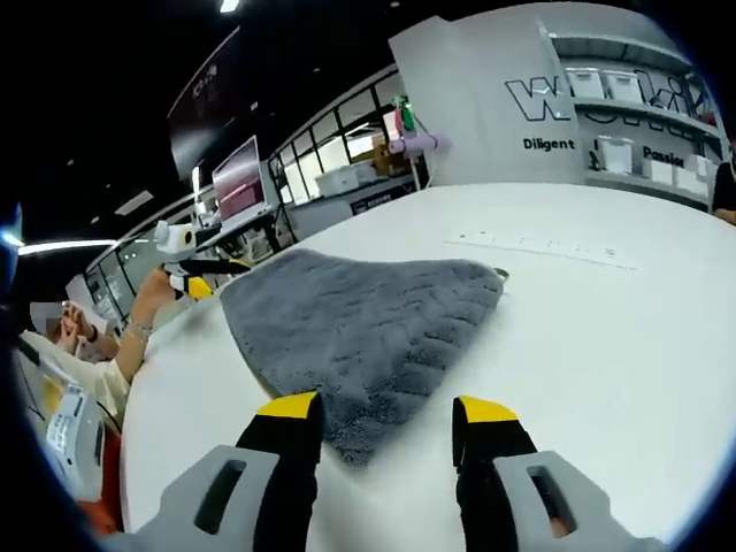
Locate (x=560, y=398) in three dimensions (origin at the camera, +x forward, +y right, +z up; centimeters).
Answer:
(10.7, 10.8, -6.8)

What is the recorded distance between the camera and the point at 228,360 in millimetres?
237

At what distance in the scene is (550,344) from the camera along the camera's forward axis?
0.478 ft

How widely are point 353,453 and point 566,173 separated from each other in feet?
8.668

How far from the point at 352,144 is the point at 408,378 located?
472.9 centimetres

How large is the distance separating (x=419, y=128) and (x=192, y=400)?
2.628 metres

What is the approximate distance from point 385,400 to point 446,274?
12.2 cm

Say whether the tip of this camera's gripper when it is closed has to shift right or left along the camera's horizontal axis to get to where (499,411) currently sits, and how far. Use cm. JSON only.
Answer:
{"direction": "right", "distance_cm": 3.8}

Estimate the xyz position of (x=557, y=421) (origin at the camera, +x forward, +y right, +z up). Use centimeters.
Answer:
(9.5, 9.9, -7.6)

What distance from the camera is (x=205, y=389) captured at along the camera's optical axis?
0.647ft

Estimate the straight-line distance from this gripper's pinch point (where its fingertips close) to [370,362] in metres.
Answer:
0.026

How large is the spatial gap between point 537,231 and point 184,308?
79.5 cm

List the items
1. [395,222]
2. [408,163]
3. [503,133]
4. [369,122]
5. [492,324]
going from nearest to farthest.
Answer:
[492,324], [395,222], [503,133], [408,163], [369,122]

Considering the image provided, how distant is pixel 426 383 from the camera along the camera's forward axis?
13.6 cm

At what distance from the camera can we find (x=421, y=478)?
9.6cm

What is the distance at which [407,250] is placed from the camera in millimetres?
388

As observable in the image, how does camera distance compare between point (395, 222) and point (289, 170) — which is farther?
point (289, 170)

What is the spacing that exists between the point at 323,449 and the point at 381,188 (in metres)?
2.474

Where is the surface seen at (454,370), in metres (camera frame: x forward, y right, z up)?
(0.158, 0.051, -0.059)

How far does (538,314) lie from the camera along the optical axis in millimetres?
177

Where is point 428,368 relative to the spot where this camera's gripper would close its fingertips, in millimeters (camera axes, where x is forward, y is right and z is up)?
(15, 17, 5)

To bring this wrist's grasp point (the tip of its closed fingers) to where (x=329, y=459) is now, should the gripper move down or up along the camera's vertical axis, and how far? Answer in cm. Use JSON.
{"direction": "down", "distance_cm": 4.9}

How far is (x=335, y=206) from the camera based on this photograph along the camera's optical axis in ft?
7.361

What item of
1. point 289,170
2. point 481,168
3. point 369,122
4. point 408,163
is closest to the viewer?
point 481,168

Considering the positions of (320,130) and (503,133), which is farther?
(320,130)

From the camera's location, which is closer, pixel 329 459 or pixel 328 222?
pixel 329 459

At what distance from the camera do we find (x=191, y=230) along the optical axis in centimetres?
35.3
